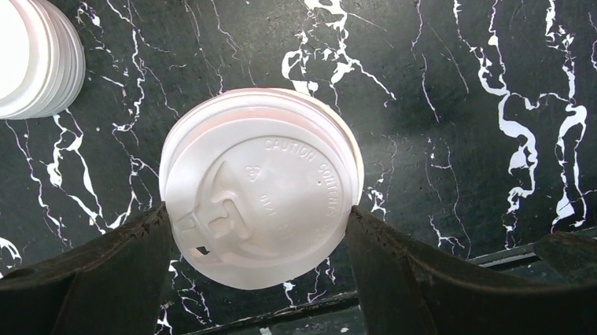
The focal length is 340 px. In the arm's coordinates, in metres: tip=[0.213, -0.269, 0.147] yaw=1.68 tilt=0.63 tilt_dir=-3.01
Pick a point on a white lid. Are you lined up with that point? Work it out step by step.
White lid: at (258, 196)
Going straight down, the gripper lands at: (259, 211)
Gap right in the image ≈ 0.000 m
Gap up in the image ≈ 0.010 m
Image right, in the arm's axes = (cos(yaw), sin(yaw)) = (cos(1.68), sin(1.68)) = (-0.109, 0.994)
Image up, in the arm's axes = (-sin(yaw), cos(yaw)) = (-0.994, -0.109)
Move = gap right × image right + gap up × image up = 0.000 × (-0.109, 0.994) + 0.010 × (-0.994, -0.109) = (-0.010, -0.001) m
Target = tip + move = (0.213, -0.269) + (-0.010, -0.001) = (0.203, -0.270) m
Distance to move = √((-0.010)² + (-0.001)²) = 0.010 m
Lined up (within 0.02 m)? 0.010 < 0.02, so yes
